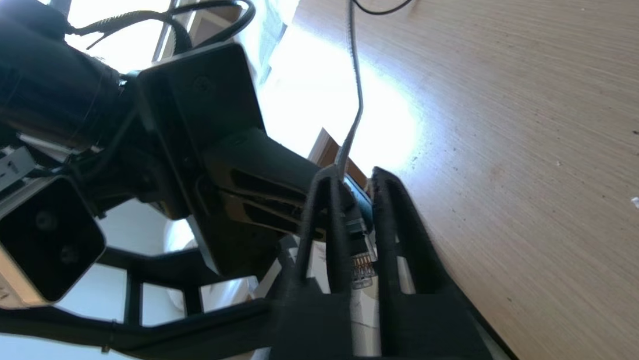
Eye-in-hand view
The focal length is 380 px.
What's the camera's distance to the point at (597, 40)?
about 38.1 cm
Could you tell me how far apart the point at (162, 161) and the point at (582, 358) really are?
about 36.9 cm
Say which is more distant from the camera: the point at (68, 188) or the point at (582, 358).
the point at (582, 358)
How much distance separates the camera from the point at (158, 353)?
about 24.8 cm
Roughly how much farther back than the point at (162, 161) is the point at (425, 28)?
about 45.0 cm
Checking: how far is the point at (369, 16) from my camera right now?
about 78.0 cm
